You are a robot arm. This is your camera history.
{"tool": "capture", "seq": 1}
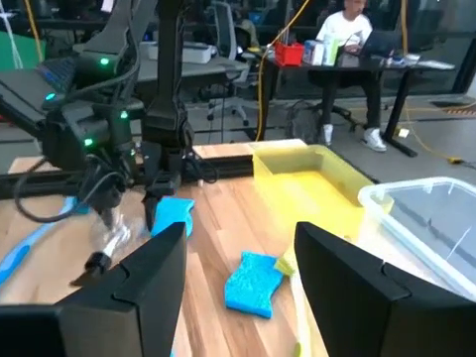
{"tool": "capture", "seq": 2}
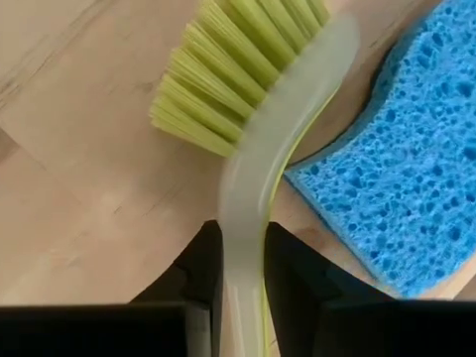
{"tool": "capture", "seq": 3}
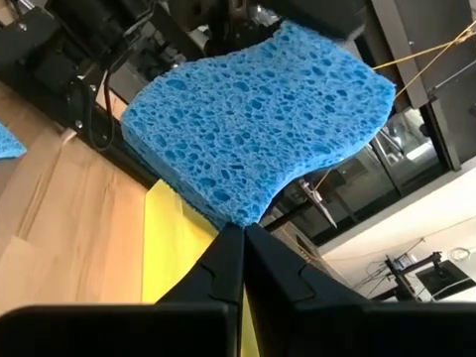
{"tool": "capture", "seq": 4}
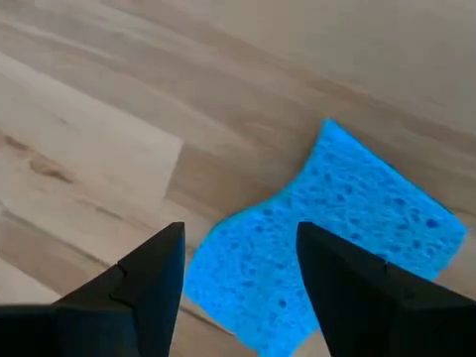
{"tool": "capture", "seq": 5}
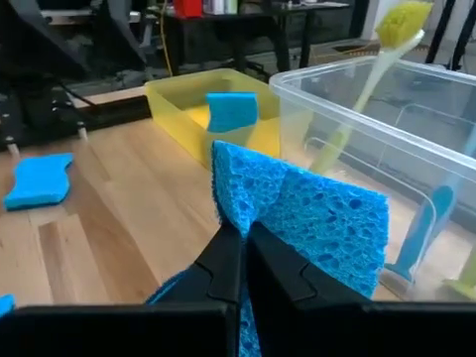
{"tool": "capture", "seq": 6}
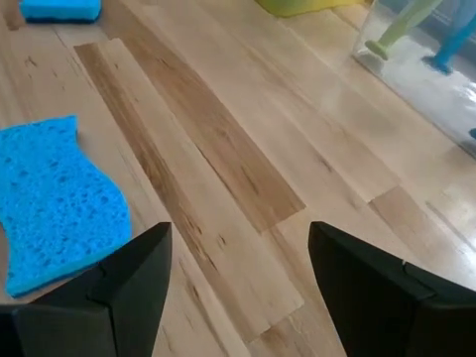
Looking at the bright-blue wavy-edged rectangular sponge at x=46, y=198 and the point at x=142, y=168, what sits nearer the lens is the bright-blue wavy-edged rectangular sponge at x=46, y=198.
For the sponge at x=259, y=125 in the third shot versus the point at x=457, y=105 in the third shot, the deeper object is the point at x=457, y=105 in the third shot.
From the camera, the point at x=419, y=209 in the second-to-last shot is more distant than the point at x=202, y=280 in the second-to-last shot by 0.18 meters.
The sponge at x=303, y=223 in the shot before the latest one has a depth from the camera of 0.10 meters.
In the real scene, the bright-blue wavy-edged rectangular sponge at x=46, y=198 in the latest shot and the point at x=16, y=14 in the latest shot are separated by 0.23 meters, point to point.
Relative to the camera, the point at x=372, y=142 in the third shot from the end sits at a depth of 0.14 meters.
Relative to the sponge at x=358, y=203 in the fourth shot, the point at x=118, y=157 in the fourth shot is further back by 0.03 meters.
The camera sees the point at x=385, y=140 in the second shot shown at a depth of 0.11 meters.
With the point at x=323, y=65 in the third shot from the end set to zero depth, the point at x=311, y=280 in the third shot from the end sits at -0.04 meters.
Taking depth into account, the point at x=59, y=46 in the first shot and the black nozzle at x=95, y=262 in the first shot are 3.34 meters apart.
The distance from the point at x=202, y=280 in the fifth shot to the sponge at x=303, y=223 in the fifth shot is 0.05 meters.
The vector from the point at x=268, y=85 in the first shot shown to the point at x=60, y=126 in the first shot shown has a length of 2.44 meters.
